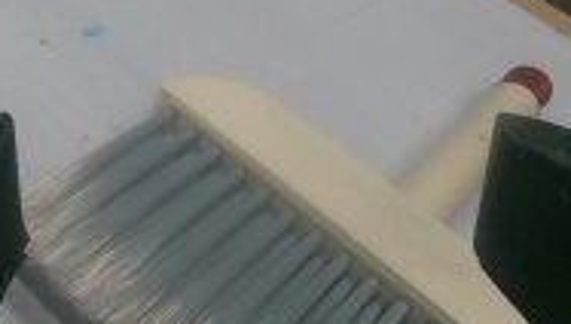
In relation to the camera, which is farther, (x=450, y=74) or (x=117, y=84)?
(x=450, y=74)

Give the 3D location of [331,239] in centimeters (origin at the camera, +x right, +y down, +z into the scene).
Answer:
(1.2, 2.1, 18.8)

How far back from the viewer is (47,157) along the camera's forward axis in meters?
0.192

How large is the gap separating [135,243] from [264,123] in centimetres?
6.0

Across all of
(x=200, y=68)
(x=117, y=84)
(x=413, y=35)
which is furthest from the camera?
(x=413, y=35)

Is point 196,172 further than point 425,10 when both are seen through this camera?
No

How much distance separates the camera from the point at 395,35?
1.110 feet

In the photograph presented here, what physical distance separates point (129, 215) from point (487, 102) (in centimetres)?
17.4

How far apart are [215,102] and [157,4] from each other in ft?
0.294

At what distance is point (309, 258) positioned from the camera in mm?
184

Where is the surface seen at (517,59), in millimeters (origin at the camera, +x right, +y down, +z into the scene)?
(123, -55, 372)

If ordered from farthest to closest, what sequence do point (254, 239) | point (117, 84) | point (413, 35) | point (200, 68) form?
point (413, 35) → point (200, 68) → point (117, 84) → point (254, 239)

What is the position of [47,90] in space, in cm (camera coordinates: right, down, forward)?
(-7.9, -2.4, 21.2)

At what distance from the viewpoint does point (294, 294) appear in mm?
173

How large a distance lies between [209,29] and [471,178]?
120 mm

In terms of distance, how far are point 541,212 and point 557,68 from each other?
32.0 centimetres

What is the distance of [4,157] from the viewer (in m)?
0.086

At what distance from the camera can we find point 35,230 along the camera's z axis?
0.528 ft

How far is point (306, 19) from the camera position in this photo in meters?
0.314

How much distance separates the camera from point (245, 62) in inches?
10.59

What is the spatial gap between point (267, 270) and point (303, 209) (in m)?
0.023

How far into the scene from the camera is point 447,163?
0.260 meters

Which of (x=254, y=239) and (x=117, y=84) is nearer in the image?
(x=254, y=239)
